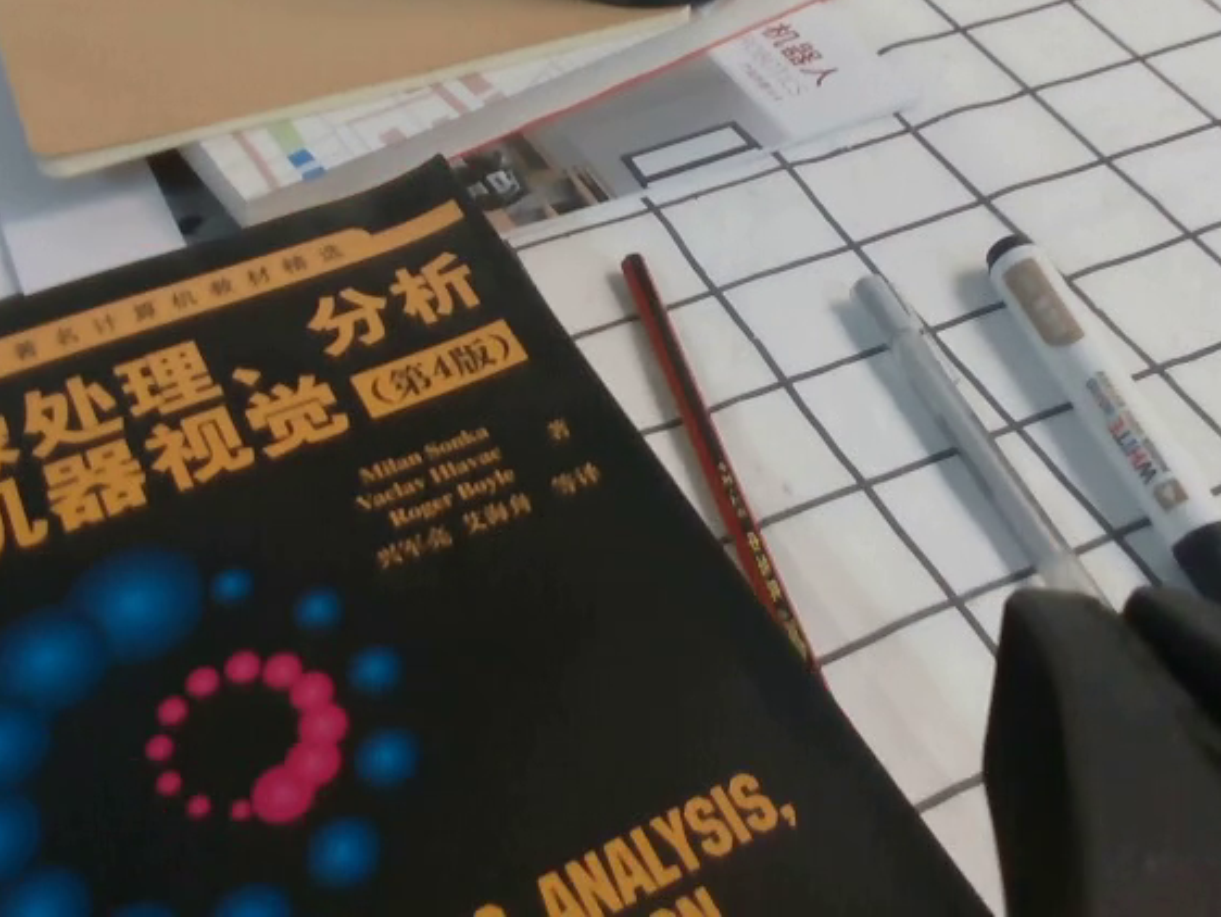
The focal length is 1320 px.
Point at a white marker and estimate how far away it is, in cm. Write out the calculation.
Location: (1206, 542)
Edges: (1115, 467), (1165, 433)
Span in the image = √((1165 - 1115)² + (467 - 433)²) = 60 px
True span ≈ 1.5 cm
Depth = focal length · true span / span in the image = 1320 · 1.5 / 60 = 33.0 cm
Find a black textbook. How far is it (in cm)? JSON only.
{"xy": [326, 611], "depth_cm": 28.2}
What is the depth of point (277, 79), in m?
0.42
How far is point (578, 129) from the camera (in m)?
0.45
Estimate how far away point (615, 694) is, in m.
0.27
